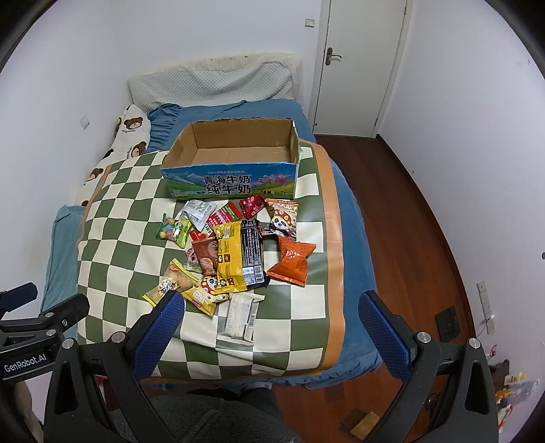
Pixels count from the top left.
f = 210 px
Which of the spot at pixel (212, 103) or the spot at pixel (369, 179) is the shorter distance from the camera? Answer in JSON. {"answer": "spot at pixel (212, 103)"}
distance from the spot at pixel (267, 259) to the spot at pixel (103, 252)? Use inches. Roughly is fine. Answer in JSON. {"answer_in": 20}
distance from camera to the spot at pixel (267, 259)? Use inches. Roughly is fine. Answer in JSON. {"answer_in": 20}
From the camera's viewpoint, is the spot at pixel (297, 295) closer in than the spot at pixel (401, 299)? Answer in JSON. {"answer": true}
am i right that the spot at pixel (151, 84) is further from camera than the spot at pixel (103, 252)
Answer in JSON. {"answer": true}
Please compute the straight-line distance between the spot at pixel (212, 103) and the spot at pixel (369, 179). Use inches. Roughly is fine. Answer in JSON. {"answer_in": 60}
Please estimate how far the spot at pixel (151, 84) lies from the spot at pixel (297, 295). Use inches. Roughly is fine. Answer in JSON. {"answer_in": 74}
